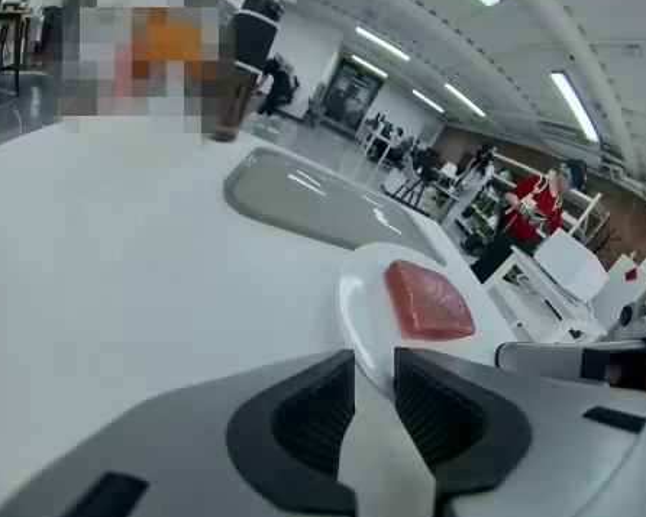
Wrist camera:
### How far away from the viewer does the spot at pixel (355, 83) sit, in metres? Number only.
4.591

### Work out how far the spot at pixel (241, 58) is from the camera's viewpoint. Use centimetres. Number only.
26.8

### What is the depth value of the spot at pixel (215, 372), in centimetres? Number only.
12.1

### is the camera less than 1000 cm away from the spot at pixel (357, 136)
yes

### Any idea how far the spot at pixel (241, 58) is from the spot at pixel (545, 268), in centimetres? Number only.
151.6

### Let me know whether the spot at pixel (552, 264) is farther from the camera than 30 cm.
yes

